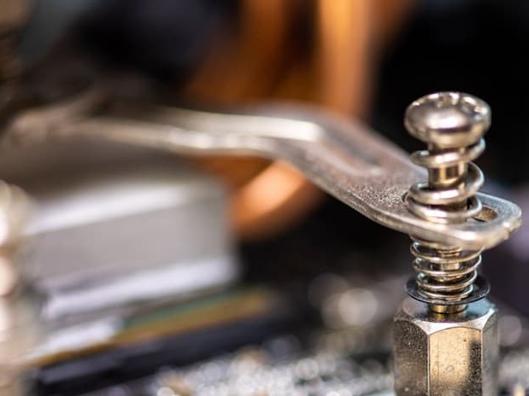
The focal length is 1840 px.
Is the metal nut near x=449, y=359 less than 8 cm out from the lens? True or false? false
